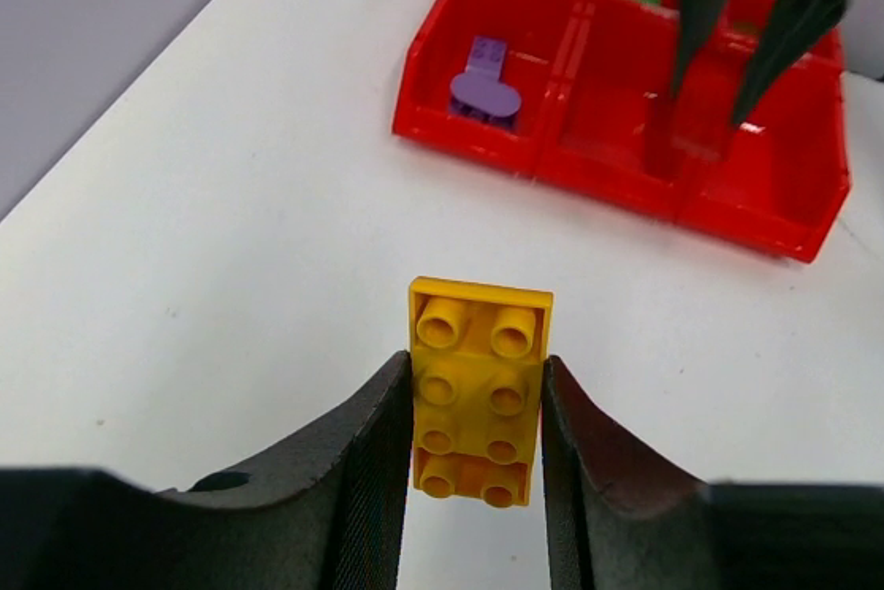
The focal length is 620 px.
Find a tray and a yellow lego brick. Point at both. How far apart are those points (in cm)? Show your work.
Tray: at (632, 186), depth ≈ 49.8 cm
Yellow lego brick: at (479, 384), depth ≈ 14.3 cm
Offset in the image plane ≈ 15.3 cm
Depth offset = 49.8 - 14.3 = 35.5 cm
Straight-line distance = √(offset in the image plane² + depth offset²) = √(15.3² + 35.5²) = 38.7 cm
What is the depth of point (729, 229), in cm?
50.4
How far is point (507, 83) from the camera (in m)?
0.58
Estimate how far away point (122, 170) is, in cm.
47.2
